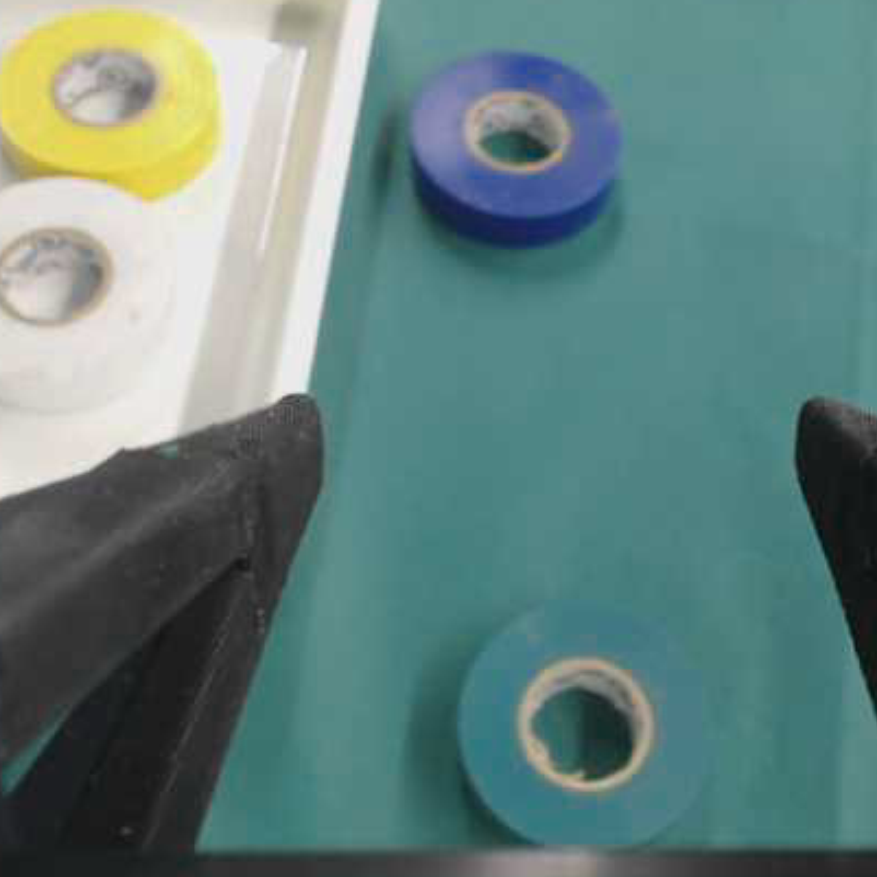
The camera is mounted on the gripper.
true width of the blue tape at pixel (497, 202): 0.073 m
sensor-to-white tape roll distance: 0.452 m
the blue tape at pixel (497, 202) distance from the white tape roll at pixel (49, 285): 0.150 m
